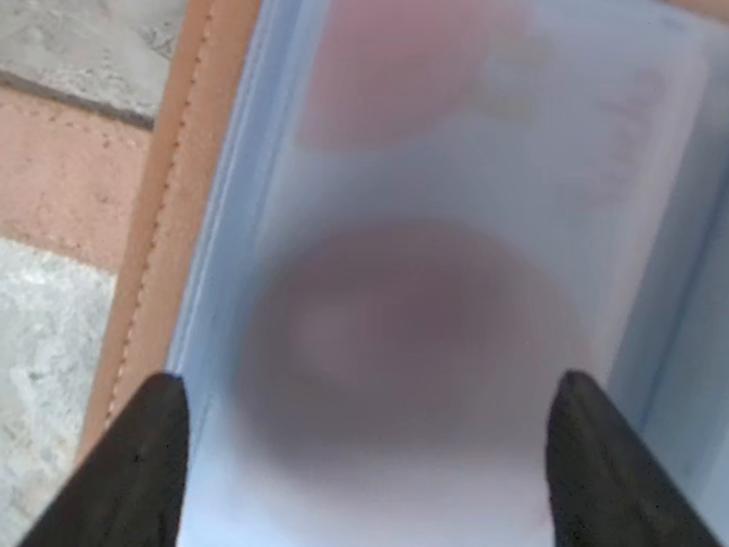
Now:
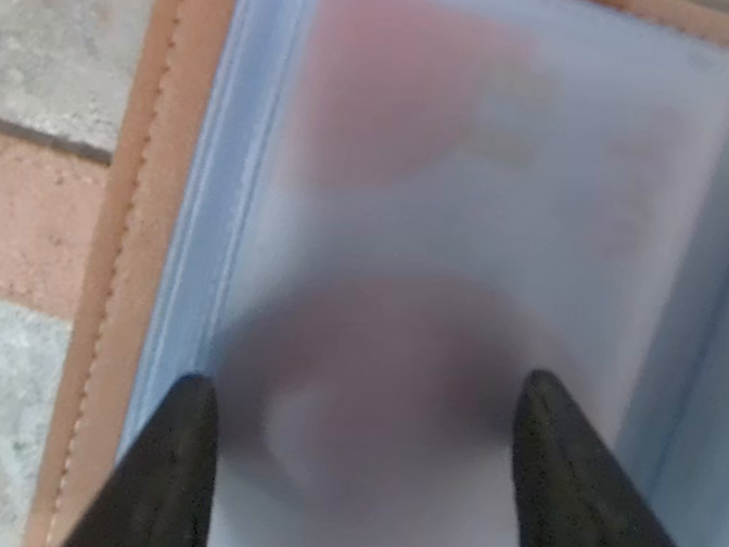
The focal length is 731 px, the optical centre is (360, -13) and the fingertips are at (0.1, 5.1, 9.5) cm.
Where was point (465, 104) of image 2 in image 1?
[467, 67]
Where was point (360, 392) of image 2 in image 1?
[377, 329]
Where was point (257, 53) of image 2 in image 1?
[285, 25]
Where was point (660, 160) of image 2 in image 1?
[644, 116]
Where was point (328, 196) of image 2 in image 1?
[343, 152]
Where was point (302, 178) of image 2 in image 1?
[320, 135]
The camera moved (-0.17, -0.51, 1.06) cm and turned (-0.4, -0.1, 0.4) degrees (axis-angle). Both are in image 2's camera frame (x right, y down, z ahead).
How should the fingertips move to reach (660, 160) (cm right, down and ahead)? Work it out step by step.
Match in image 1: (644, 116)
Lens distortion: small
With the camera's turn undone = (644, 116) rotated by (0.4, 0.1, -0.4) degrees = (646, 109)
Shift in y = 109 - 160 = -51 px
Pixels from centre = 109 - (-13) = 122 px
Depth = (focal length × move down - pixels from centre × move ahead) / shift = (731 × (-0.51) - 122 × 1.06) / (-51) = (-372.81 - 129.32) / (-51) = -502.13 / (-51) = 9.8 cm
Right of the camera = (x - centre x) × depth / focal length = (660 - 360) × 9.8 / 731 = 4.0 cm
Down from the camera = (y - centre y) × depth / focal length = (160 - (-13)) × 9.8 / 731 = 2.3 cm
Offset = (right, down, depth) - fingertips = (4.0, 2.3, 9.8) - (0.1, 5.1, 9.5) = (3.9, -2.8, 0.3) cm
Between the fingers? no
